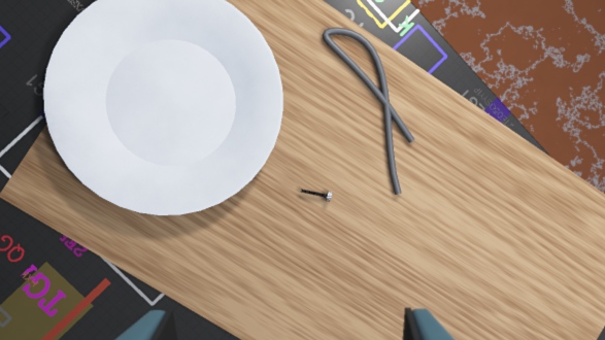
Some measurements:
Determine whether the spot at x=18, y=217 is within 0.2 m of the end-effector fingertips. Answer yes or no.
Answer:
no
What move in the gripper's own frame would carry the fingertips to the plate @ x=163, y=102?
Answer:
0.135 m left; 0.007 m up; 0.291 m forward
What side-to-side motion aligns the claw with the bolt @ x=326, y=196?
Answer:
0.011 m right
